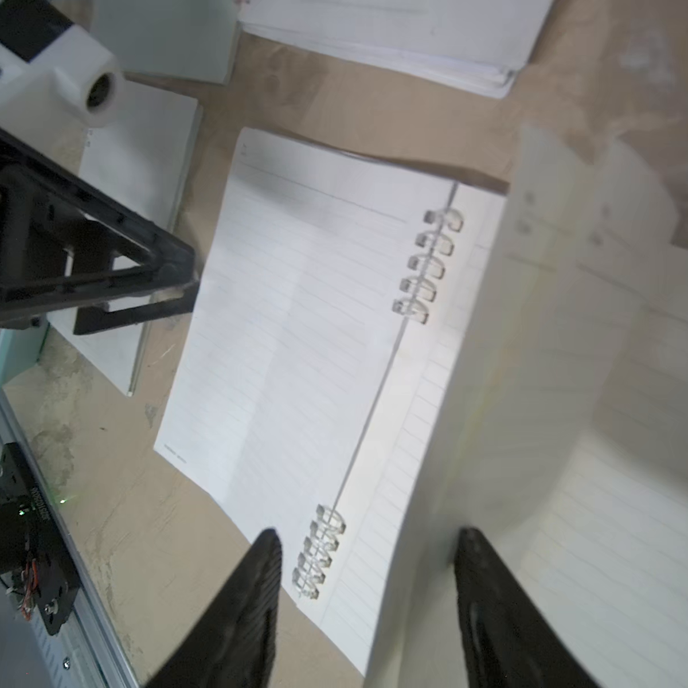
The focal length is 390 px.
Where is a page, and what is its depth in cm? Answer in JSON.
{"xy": [295, 323], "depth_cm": 21.8}
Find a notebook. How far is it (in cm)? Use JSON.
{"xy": [463, 44], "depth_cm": 16.3}
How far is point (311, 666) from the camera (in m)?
0.212
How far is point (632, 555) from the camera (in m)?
0.135
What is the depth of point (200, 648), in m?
0.062
